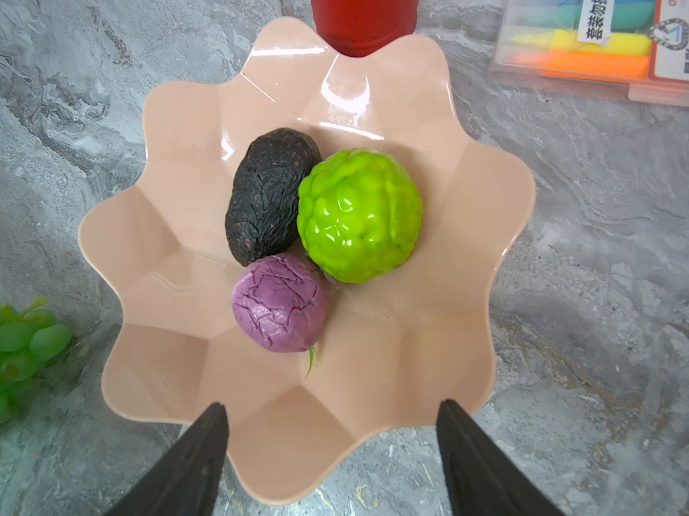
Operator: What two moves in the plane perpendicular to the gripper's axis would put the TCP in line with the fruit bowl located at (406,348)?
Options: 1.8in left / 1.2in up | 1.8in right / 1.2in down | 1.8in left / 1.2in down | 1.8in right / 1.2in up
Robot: 1.8in right / 1.2in down
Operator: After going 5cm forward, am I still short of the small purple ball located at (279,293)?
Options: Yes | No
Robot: Yes
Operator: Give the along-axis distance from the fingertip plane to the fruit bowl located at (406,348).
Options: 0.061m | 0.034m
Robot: 0.061m
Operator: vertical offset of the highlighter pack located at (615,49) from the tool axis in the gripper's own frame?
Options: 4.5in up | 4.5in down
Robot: 4.5in up
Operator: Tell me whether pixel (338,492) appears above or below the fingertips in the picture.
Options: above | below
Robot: below
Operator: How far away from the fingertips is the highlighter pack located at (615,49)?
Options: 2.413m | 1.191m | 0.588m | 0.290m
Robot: 0.290m
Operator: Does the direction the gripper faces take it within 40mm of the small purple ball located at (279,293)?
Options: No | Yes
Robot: Yes
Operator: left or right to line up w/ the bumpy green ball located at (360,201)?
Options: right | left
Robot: right
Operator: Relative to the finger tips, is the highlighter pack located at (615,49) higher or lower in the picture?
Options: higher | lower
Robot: higher
